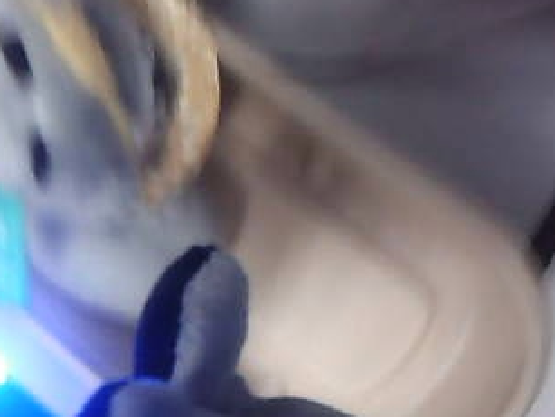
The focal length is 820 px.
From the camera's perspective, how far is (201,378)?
4.76 inches

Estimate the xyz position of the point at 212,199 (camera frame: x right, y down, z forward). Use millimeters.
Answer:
(-23, -3, 285)

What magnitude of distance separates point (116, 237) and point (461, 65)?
11.9cm

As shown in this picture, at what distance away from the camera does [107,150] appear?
209 millimetres

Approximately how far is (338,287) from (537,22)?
100 millimetres

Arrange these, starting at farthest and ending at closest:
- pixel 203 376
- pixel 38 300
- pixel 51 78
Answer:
pixel 38 300, pixel 51 78, pixel 203 376

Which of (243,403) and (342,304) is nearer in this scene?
(243,403)

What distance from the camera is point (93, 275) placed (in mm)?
247

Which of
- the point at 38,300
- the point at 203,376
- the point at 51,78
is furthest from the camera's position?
the point at 38,300

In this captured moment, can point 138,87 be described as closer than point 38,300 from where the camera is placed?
Yes

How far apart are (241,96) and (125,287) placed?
78mm

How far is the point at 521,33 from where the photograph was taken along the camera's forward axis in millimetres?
262

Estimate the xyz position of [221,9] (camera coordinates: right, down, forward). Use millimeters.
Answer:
(-20, -68, 288)

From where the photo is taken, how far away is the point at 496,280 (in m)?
0.229

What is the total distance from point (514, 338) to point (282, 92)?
9.1cm

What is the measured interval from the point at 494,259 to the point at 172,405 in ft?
0.438

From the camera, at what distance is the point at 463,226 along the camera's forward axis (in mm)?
223

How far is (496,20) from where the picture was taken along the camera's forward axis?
26.3 centimetres

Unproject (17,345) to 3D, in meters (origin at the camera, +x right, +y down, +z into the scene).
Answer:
(-0.104, 0.055, 0.317)

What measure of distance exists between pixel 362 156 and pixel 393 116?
4.9 cm

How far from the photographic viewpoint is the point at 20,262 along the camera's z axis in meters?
0.219

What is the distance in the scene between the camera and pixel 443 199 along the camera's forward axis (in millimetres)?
222

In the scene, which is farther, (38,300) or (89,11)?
(38,300)
